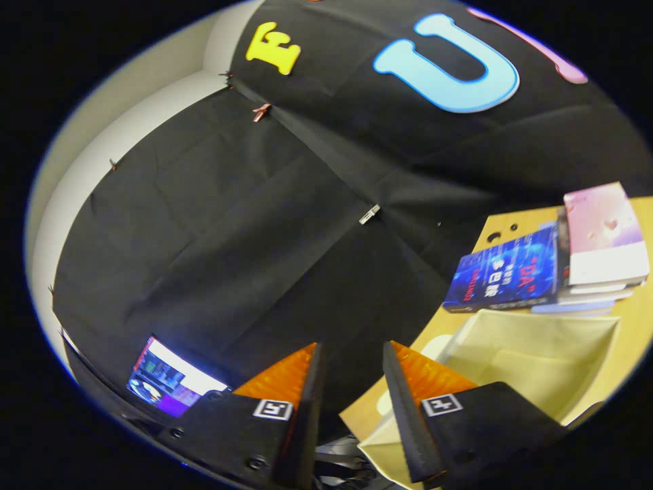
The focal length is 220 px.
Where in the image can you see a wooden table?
(644, 309)

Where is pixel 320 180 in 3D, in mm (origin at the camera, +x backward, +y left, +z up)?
(-940, 30, 322)

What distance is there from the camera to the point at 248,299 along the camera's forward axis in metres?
0.749

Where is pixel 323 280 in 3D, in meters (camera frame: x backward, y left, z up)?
(-0.831, 0.013, -0.151)

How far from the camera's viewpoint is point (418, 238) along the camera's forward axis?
0.894m

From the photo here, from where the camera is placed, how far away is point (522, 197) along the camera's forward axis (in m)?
0.470

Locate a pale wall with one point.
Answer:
(137, 102)

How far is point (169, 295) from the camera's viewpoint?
0.684m

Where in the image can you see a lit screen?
(174, 378)

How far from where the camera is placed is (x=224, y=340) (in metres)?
0.694

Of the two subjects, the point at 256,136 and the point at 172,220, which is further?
the point at 256,136

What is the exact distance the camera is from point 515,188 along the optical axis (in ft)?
1.545

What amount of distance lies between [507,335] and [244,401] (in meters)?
0.315

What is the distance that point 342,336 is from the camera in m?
0.793

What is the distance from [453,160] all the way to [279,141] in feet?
2.576

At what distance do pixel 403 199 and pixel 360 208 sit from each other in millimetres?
185

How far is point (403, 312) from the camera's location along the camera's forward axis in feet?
2.812

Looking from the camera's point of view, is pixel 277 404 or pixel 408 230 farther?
pixel 408 230

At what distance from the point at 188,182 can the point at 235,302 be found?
24.76 inches

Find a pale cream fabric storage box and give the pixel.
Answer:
(534, 357)

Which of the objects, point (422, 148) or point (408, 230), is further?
point (408, 230)
